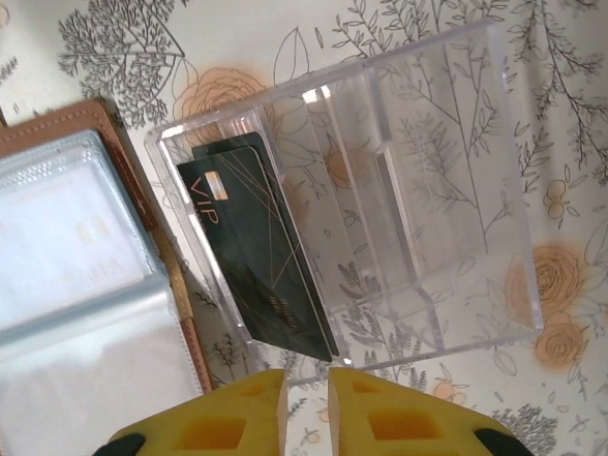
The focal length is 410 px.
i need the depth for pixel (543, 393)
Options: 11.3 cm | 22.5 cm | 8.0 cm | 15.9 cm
22.5 cm
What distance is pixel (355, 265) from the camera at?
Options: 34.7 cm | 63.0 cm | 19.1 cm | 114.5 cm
19.1 cm
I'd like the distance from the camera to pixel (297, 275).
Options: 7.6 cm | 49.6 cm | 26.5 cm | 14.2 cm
14.2 cm
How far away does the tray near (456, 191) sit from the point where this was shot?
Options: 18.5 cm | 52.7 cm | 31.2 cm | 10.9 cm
18.5 cm
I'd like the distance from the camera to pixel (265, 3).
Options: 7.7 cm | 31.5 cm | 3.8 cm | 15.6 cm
15.6 cm
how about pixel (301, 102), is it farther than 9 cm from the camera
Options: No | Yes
Yes
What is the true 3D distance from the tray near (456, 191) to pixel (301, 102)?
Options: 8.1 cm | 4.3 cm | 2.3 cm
8.1 cm
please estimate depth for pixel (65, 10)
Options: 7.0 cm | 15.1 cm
15.1 cm
